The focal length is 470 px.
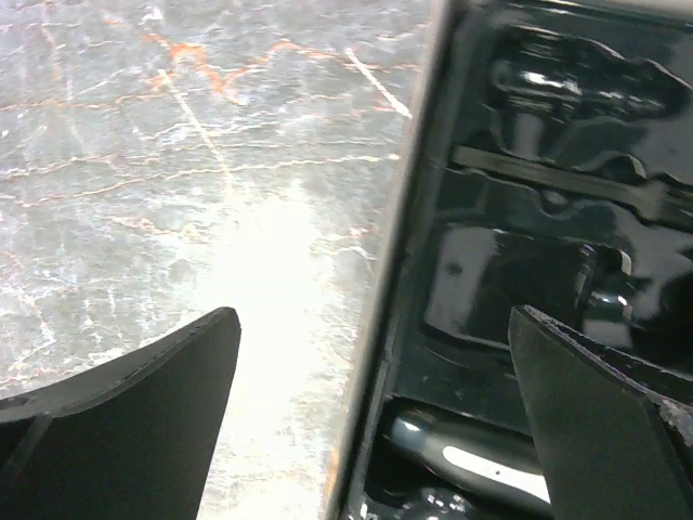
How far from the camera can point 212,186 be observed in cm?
22.7

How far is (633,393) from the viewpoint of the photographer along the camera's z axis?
75 mm

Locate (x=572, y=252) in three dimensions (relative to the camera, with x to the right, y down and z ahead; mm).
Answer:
(90, -3, 180)

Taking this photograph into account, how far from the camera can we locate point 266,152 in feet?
0.718

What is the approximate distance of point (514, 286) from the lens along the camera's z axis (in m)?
0.185

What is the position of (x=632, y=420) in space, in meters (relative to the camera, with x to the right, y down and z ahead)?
(0.048, 0.027, 0.075)

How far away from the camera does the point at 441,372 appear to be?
0.196 m

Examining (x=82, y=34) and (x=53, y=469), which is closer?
(x=53, y=469)

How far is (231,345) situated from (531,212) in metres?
0.124

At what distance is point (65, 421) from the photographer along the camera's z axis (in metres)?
0.069

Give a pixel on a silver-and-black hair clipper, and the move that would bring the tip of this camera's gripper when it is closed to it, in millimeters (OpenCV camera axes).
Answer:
(473,460), offset (41, 61, 31)

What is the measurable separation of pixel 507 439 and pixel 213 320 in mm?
125

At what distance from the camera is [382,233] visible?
0.213 meters

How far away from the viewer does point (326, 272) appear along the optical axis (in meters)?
0.222

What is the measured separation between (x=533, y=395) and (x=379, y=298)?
0.103 m

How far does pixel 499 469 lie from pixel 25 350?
0.252 meters

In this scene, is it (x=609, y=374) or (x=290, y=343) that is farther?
(x=290, y=343)
